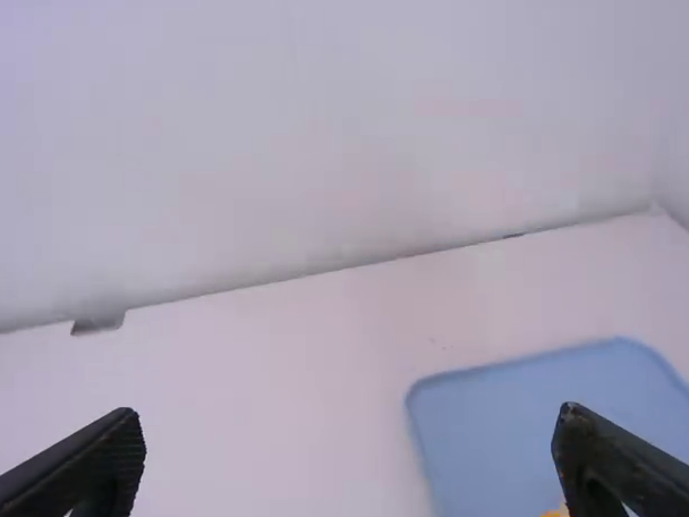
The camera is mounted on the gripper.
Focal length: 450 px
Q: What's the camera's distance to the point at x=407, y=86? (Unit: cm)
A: 48.6
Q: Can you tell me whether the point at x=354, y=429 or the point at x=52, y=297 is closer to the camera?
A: point at x=354, y=429
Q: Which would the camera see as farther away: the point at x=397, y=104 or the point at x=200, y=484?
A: point at x=397, y=104
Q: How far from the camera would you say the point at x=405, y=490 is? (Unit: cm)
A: 38.6
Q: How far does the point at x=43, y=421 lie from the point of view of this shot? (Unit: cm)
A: 46.8
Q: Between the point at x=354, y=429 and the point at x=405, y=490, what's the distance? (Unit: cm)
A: 7.4
